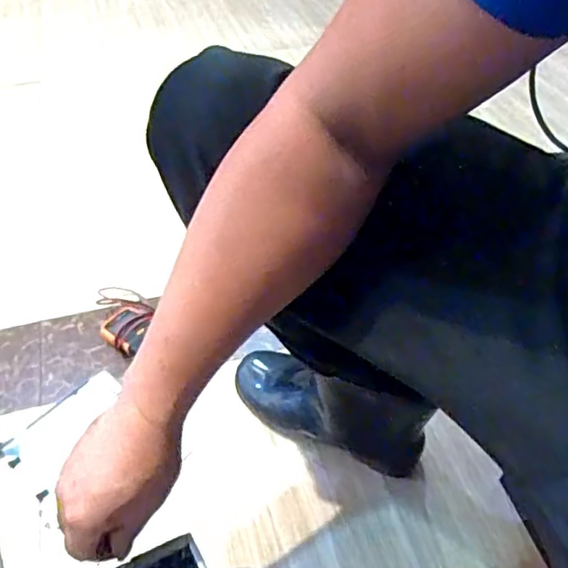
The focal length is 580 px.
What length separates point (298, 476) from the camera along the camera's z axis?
698 millimetres

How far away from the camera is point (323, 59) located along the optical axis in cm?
31.5

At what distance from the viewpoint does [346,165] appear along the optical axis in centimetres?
33.5

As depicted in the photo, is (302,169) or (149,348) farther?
(149,348)

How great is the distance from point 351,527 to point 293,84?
0.503 metres

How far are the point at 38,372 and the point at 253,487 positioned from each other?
334 mm

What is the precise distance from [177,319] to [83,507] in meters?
0.137

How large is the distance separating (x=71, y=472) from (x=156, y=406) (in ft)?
0.268

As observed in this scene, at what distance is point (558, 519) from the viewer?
0.317 metres

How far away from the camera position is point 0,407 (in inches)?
29.30

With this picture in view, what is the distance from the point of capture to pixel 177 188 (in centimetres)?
45.8

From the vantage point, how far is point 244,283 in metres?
0.355

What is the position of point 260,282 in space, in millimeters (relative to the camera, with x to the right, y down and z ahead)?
(-15, -1, 357)

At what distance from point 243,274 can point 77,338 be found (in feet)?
1.849

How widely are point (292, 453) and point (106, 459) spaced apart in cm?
36.8

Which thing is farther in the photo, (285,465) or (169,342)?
(285,465)

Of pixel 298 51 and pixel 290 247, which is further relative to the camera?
pixel 298 51

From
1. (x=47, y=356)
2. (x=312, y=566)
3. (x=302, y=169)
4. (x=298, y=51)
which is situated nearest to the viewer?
(x=302, y=169)

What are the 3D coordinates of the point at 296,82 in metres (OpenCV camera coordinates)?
(0.007, -0.118, 0.330)

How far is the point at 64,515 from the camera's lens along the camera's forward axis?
382 mm

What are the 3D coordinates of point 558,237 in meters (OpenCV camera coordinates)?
(0.187, -0.033, 0.400)

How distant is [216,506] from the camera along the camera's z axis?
73.6cm

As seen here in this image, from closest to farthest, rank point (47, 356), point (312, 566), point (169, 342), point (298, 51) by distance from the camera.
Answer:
point (169, 342) → point (312, 566) → point (47, 356) → point (298, 51)
